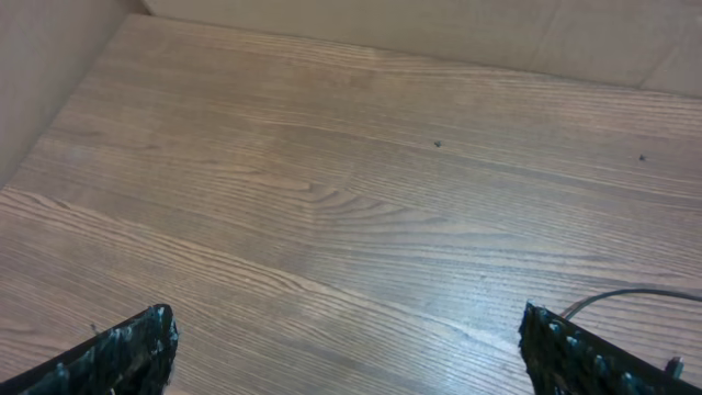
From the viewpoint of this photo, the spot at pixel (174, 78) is 59.6 centimeters away.
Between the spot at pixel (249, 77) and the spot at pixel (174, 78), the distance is 13.3 centimeters.
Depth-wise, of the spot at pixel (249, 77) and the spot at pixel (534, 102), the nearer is the spot at pixel (534, 102).
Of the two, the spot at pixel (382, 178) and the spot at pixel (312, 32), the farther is the spot at pixel (312, 32).
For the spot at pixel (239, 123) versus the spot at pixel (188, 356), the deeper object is the spot at pixel (239, 123).
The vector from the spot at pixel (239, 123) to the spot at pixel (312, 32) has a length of 19.6 centimeters.
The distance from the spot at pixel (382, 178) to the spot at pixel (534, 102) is 24.4 centimeters.
